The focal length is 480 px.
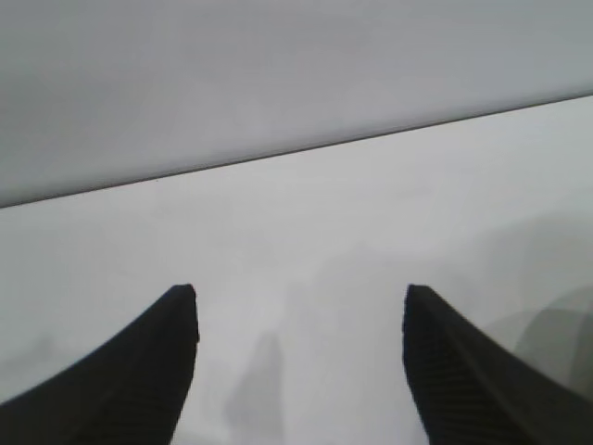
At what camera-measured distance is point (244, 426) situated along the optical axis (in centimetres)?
23.9

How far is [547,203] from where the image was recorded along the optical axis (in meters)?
0.326

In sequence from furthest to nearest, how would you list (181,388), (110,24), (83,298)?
(83,298) > (110,24) > (181,388)

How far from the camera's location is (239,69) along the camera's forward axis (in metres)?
0.249

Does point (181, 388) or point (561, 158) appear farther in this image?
point (561, 158)

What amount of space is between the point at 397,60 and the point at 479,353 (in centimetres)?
22.9

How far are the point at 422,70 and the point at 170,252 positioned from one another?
0.625 ft

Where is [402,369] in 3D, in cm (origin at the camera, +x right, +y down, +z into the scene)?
(5.5, 8.9, 26.5)

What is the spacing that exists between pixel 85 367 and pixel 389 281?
0.223 meters

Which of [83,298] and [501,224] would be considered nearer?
[83,298]

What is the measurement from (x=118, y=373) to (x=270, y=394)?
0.182m

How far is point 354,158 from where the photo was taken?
322mm

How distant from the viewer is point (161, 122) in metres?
0.270

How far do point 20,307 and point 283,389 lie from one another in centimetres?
13.9

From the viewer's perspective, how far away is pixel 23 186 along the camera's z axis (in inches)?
10.92

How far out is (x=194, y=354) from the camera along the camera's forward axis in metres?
0.118

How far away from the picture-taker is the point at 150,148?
0.942ft

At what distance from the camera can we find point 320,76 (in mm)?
276

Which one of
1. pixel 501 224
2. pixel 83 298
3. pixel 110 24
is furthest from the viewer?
pixel 501 224

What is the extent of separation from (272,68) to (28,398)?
0.698 ft

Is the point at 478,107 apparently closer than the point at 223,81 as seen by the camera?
No

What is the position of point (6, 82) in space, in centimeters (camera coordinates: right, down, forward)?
(-12.9, -5.5, 20.9)

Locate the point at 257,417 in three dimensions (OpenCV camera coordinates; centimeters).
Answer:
(-2.3, 10.5, 24.1)
